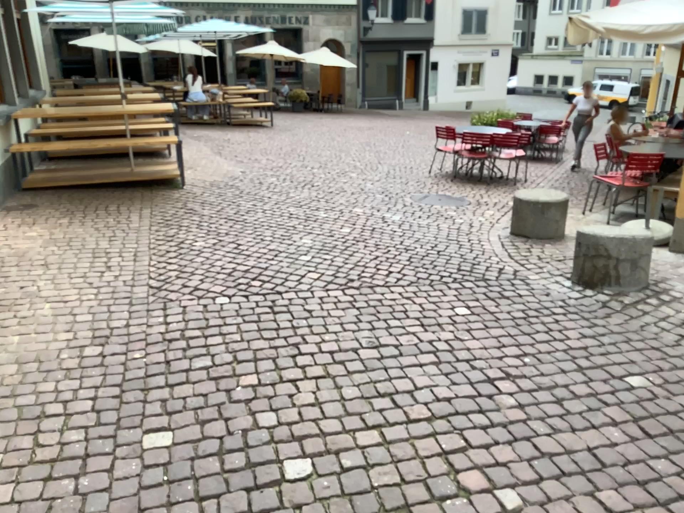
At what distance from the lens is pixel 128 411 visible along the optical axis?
2443mm

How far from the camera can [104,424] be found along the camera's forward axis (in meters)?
2.35

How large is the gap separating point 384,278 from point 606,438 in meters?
2.03

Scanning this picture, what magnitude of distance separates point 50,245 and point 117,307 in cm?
149

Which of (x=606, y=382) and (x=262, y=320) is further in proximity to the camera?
(x=262, y=320)

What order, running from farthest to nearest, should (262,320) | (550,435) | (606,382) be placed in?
(262,320), (606,382), (550,435)

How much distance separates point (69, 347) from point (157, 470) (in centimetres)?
120

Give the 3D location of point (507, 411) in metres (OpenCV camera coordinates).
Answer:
(0.75, 0.68, 2.48)

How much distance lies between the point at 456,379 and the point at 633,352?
1.04 meters

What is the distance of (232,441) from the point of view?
7.42 ft

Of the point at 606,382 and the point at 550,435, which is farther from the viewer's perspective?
the point at 606,382

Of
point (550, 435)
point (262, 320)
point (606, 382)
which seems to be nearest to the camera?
point (550, 435)

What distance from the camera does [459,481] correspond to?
205 cm

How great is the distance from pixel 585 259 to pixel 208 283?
2.64 meters

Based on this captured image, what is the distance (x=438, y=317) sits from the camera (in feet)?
11.3

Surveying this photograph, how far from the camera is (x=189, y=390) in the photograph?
8.57 ft

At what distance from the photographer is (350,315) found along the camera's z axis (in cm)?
343

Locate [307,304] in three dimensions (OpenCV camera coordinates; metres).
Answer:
(-0.18, 0.30, 3.57)

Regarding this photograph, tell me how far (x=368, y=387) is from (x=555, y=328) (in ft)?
4.43

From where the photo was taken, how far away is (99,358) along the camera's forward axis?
2879 mm

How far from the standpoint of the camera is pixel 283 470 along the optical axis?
2.10 metres

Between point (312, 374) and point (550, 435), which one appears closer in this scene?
point (550, 435)

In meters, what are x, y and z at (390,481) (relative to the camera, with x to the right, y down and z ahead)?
(0.20, 0.82, 2.05)
